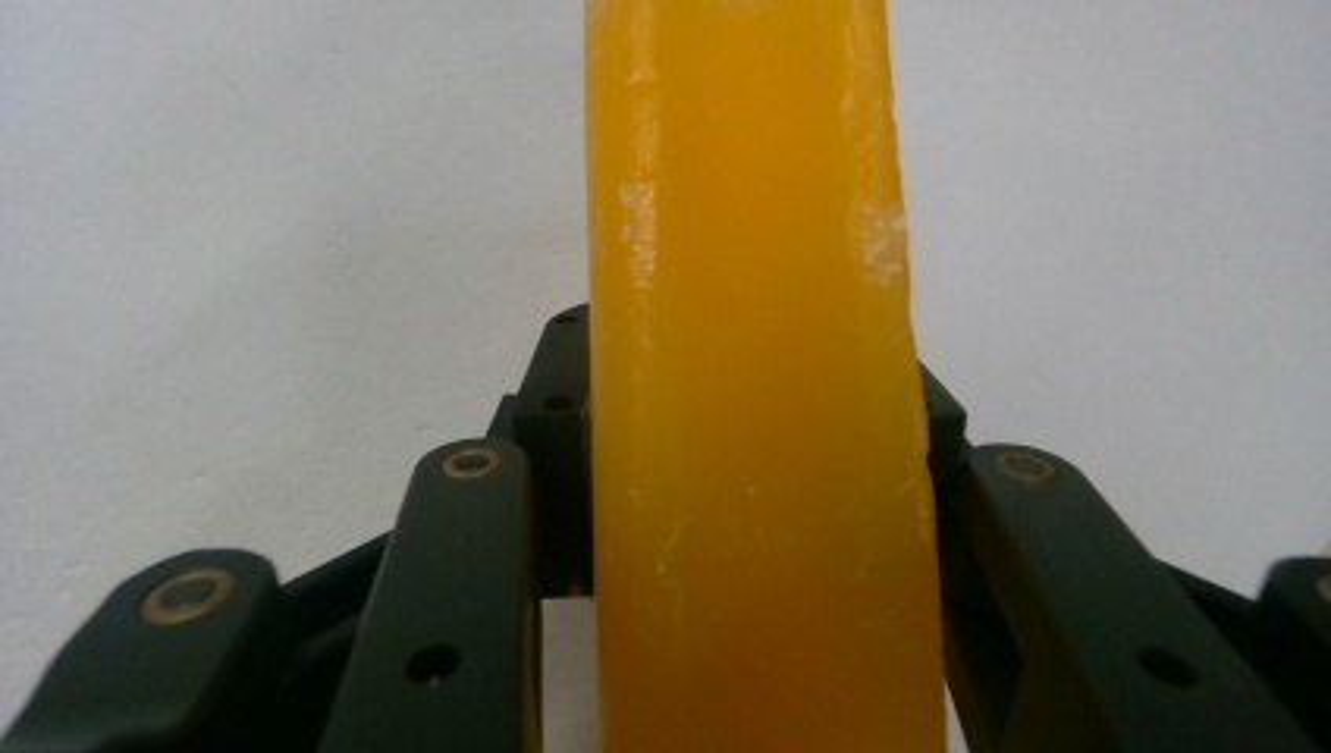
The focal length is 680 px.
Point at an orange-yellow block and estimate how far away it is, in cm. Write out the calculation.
Position in the image: (770, 638)
Endpoints: (594, 381), (917, 371)
Apparent size = sqrt((917 - 594)^2 + (381 - 371)^2) = 323 px
Actual size: about 3.5 cm
Distance = focal length * actual size / apparent size = 680 * 3.5 / 323 = 7.4 cm
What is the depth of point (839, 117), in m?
0.076
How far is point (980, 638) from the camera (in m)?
0.073
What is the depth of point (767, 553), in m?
0.072
